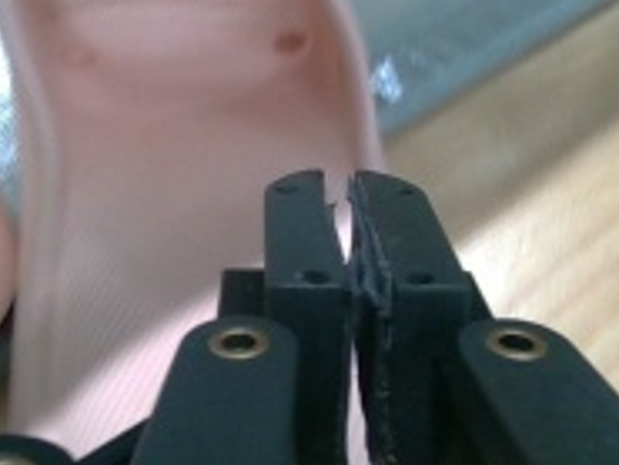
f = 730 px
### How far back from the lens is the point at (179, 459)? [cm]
6.0 cm

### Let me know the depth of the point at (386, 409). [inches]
3.2 in

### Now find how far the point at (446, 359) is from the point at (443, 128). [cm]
17.8 cm

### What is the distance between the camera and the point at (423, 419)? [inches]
3.2 in

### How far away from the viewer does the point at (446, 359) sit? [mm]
78 mm

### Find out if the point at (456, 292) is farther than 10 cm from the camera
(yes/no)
no

